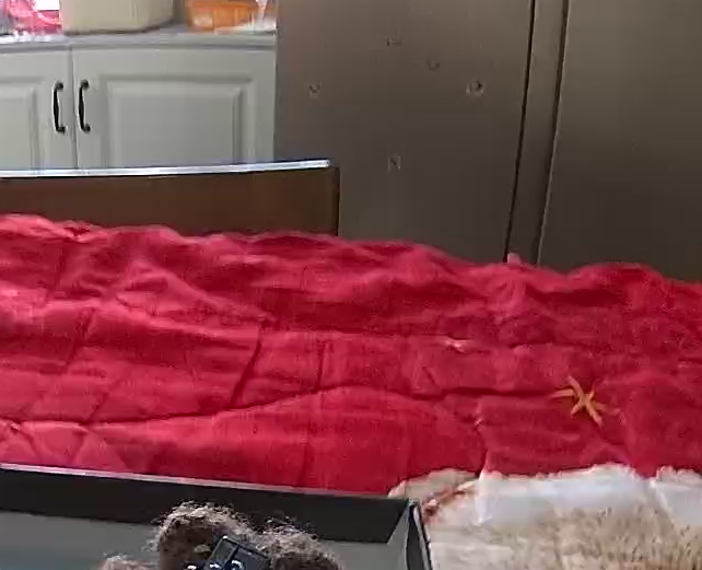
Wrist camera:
In the depth comparison of the spot at <453, 114> and the spot at <88, 101>, the closer one is the spot at <453, 114>.
From the viewpoint, the spot at <342, 390> is farther than the spot at <270, 522> by approximately 0.13 m.
In camera coordinates, the spot at <113, 163> has a depth of 1.70 m.
In the depth comparison of the spot at <315, 109> and the spot at <336, 285>, the closer one is the spot at <336, 285>.
The spot at <336, 285> and the spot at <113, 163> sit about 1.38 m from each other.
The actual distance between the spot at <342, 390> and the spot at <315, 109> is close to 1.00 m.
